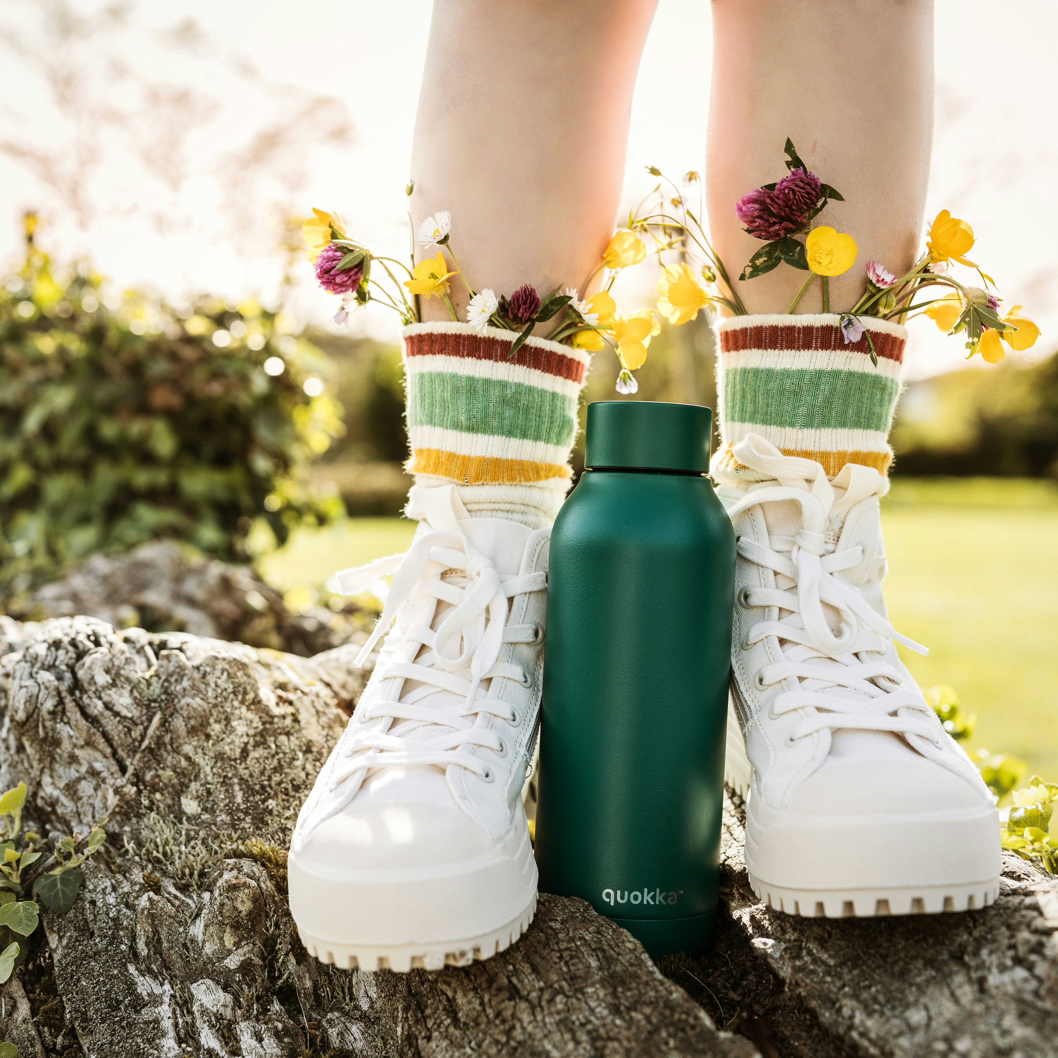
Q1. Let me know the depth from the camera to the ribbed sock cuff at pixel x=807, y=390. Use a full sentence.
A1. Measured from the camera, the ribbed sock cuff at pixel x=807, y=390 is 57.4 cm away.

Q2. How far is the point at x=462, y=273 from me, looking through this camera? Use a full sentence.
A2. In this image, the depth of the point at x=462, y=273 is roughly 58.4 cm.

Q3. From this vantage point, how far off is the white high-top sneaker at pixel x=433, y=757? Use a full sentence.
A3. The white high-top sneaker at pixel x=433, y=757 lies at roughly 52.5 cm from the camera.

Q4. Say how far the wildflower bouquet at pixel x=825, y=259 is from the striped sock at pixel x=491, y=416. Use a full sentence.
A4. Measured point to point, the wildflower bouquet at pixel x=825, y=259 and the striped sock at pixel x=491, y=416 are 15.0 cm apart.

